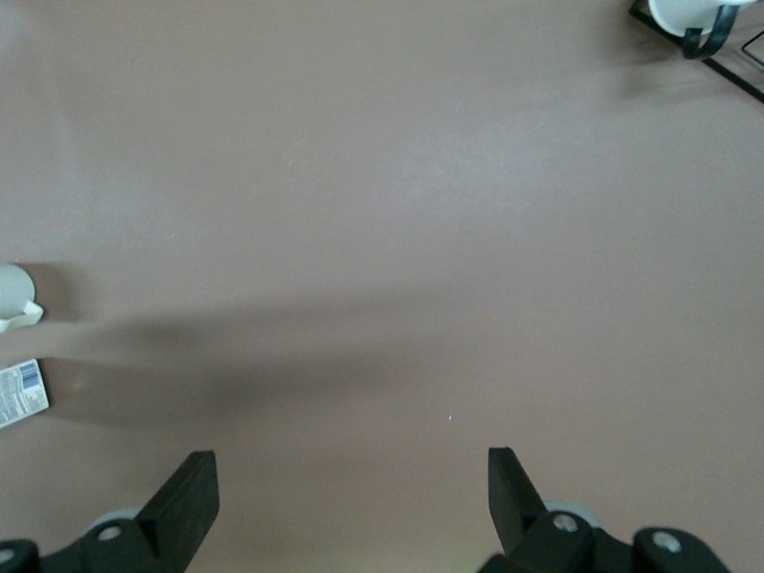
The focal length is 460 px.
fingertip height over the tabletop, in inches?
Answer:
The drop is 17.5 in.
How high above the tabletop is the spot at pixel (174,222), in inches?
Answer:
It's 0.0 in up.
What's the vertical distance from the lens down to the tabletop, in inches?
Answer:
The camera is at 23.5 in.
